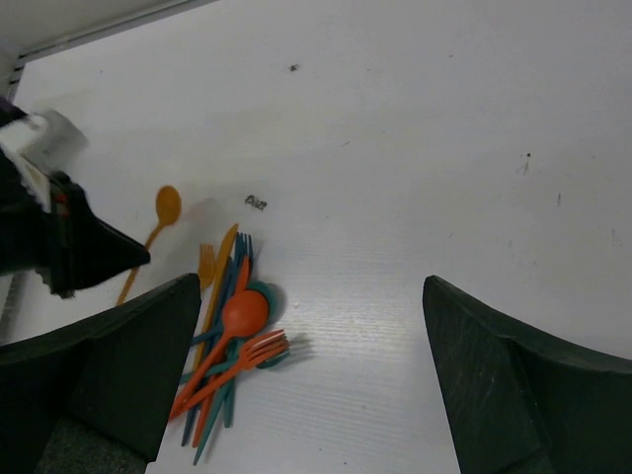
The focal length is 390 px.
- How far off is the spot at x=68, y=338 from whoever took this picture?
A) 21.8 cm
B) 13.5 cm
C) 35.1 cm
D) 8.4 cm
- D) 8.4 cm
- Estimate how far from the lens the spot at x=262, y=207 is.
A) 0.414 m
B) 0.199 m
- A) 0.414 m
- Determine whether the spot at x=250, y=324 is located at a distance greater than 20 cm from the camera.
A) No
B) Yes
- B) Yes
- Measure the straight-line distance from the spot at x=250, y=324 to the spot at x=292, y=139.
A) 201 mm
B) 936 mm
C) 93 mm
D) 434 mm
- A) 201 mm
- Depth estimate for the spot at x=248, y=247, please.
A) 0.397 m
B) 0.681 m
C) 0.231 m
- A) 0.397 m
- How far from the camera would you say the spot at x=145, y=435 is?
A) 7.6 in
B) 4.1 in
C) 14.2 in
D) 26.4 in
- B) 4.1 in
